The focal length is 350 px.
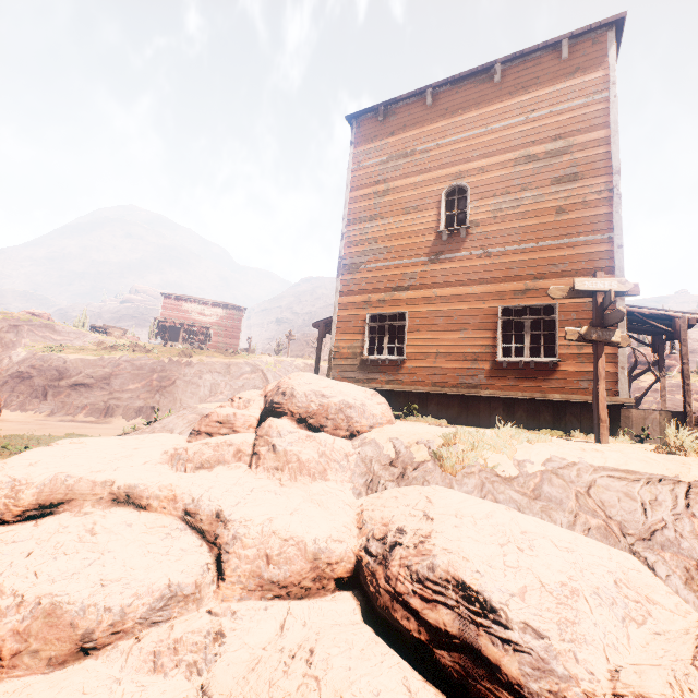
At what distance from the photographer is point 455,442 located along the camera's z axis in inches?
195

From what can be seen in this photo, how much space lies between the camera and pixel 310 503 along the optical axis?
4305mm

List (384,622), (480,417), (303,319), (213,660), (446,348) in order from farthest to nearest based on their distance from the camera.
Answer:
(303,319) > (446,348) > (480,417) > (384,622) > (213,660)

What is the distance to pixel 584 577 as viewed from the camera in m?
2.67

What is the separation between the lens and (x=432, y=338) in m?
10.3

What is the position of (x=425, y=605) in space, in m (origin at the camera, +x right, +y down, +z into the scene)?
(0.59, 1.96, 2.66)

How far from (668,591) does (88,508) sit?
18.0 ft

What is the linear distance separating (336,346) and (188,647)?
9.53 m

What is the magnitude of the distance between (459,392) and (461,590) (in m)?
7.40

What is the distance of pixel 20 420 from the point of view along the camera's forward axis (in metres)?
21.0

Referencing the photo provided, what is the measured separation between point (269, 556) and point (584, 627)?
2577mm

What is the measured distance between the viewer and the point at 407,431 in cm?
584

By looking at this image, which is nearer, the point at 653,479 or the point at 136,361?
the point at 653,479

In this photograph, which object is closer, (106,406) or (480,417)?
(480,417)

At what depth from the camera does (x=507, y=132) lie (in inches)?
408

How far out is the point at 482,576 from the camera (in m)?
2.59

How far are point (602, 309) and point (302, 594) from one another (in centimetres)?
716

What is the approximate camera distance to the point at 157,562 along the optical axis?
3297 millimetres

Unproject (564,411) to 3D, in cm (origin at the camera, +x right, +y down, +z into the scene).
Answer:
(525, 153, 851)

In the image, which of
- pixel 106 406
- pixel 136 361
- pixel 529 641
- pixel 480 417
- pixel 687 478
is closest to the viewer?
pixel 529 641

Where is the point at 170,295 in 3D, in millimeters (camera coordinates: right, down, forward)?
(-22545, -6826, 44125)

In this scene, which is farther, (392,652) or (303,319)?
(303,319)

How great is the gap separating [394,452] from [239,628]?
9.47 ft
